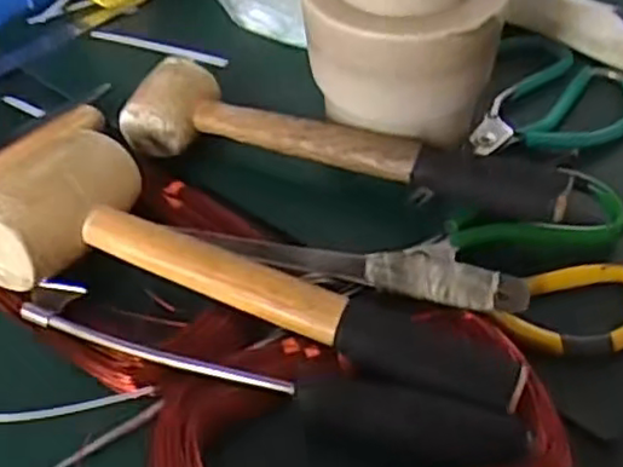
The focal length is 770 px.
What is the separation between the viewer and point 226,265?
0.389 meters

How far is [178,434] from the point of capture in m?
0.340

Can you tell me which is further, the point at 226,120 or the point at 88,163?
the point at 226,120

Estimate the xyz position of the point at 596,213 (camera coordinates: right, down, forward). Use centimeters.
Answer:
(15.9, -1.1, 42.6)

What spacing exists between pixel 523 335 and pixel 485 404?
0.180 ft

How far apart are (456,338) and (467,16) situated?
166 millimetres

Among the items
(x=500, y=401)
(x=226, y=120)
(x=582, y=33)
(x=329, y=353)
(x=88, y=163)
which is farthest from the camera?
(x=582, y=33)

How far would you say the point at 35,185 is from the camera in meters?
0.390

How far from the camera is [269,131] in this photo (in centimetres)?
45.3

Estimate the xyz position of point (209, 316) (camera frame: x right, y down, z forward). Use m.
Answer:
(-0.053, 0.043, 0.400)

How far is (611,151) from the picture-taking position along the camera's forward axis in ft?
1.576

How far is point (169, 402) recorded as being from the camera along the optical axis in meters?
0.353

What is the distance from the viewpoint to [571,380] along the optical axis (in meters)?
0.366

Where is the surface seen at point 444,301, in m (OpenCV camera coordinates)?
(0.066, 0.034, 0.379)

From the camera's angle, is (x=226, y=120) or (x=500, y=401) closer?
(x=500, y=401)

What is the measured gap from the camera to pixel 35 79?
1.813ft

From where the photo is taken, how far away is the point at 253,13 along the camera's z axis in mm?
582

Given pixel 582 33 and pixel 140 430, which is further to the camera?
pixel 582 33

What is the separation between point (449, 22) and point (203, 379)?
218 mm

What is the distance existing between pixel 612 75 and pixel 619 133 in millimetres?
55

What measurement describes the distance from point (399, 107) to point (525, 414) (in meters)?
0.178

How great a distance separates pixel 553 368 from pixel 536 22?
0.894ft

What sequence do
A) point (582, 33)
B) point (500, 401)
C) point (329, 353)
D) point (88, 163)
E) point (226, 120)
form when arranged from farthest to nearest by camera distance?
1. point (582, 33)
2. point (226, 120)
3. point (88, 163)
4. point (329, 353)
5. point (500, 401)
